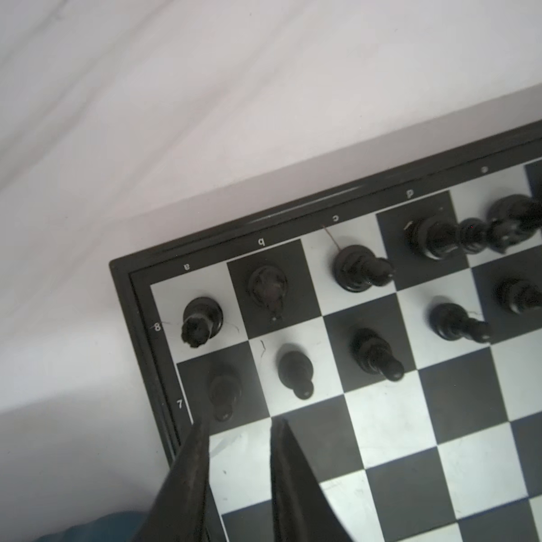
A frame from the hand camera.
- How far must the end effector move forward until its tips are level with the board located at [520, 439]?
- 3.1 centimetres
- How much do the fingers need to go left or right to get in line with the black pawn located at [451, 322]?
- 9.3 centimetres right
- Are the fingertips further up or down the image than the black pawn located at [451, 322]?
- Down
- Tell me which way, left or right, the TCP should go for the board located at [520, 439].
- Right
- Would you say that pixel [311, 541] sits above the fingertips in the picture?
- No
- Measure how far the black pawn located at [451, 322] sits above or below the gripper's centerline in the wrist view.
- 0.7 centimetres up
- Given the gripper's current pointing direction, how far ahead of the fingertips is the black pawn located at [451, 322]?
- 4.5 centimetres
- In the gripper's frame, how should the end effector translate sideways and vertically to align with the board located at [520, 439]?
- 13.4 centimetres right, 4.6 centimetres down
